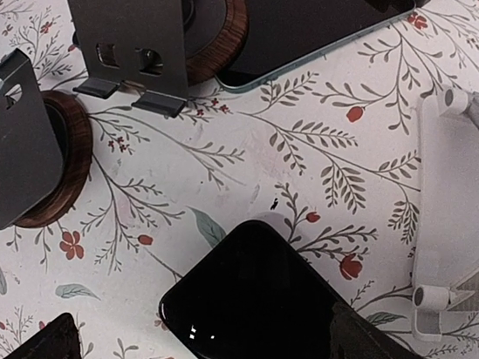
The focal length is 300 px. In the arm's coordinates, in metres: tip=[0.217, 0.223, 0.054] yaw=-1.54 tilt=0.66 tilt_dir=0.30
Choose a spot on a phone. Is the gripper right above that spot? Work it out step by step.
Phone: at (250, 311)
Where the gripper would land: (221, 306)
Gap right in the picture ≈ 0.014 m
Gap up in the picture ≈ -0.002 m
Picture right, in the arm's axes = (cos(yaw), sin(yaw)) = (cos(-1.54), sin(-1.54)) = (0.031, -1.000)
Picture up, in the arm's axes = (-sin(yaw), cos(yaw)) = (1.000, 0.031)
Move = gap right × picture right + gap up × picture up = 0.014 × (0.031, -1.000) + (-0.002) × (1.000, 0.031) = (-0.002, -0.014) m
New position = tip + move = (0.217, 0.223) + (-0.002, -0.014) = (0.215, 0.209) m
Distance to move = √((-0.002)² + (-0.014)²) = 0.014 m
Lined up (within 0.02 m)? 0.014 < 0.02, so yes
